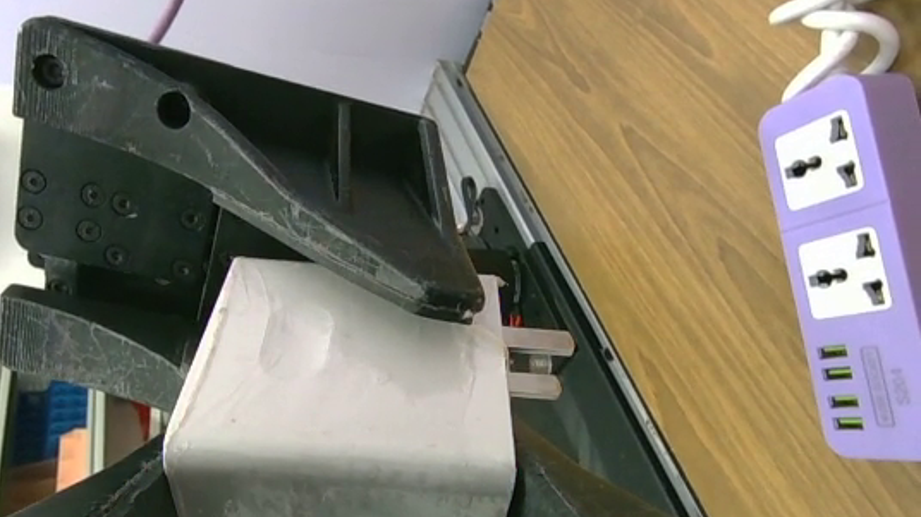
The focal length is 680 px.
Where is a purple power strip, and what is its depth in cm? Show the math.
Location: (842, 143)
Edges: (840, 76), (840, 452)
Span in pixels = 452 - 76 = 376 px
Actual span: about 15.8 cm
Depth = focal length * actual span / span in pixels = 680 * 15.8 / 376 = 28.6 cm
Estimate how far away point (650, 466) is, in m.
0.444
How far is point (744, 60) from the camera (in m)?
0.373
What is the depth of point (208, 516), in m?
0.087
